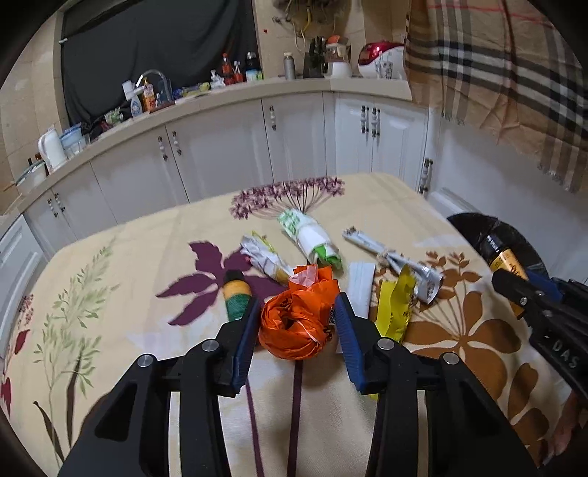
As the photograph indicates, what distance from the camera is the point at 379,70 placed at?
2.206ft

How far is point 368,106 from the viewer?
2.348 feet

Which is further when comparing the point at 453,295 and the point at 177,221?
the point at 177,221

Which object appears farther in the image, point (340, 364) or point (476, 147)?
point (476, 147)

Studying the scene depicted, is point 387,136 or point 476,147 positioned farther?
point 387,136

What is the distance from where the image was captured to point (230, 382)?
0.062 metres

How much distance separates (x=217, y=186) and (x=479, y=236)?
3.452ft

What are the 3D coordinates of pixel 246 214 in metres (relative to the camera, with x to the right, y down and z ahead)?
(-0.066, -0.042, 0.289)

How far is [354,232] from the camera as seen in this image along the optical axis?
0.767ft

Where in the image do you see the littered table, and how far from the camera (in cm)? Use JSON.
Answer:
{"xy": [154, 235], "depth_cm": 28.0}

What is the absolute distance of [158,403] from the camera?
5.1cm

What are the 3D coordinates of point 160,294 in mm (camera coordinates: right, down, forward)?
(-141, 49, 198)

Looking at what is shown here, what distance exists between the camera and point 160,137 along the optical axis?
0.767 metres

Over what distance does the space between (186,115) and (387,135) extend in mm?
814

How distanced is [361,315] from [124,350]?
212mm

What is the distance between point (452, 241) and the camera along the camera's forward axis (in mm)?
210

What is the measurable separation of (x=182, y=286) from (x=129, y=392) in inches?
6.59

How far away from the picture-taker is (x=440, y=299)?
163mm
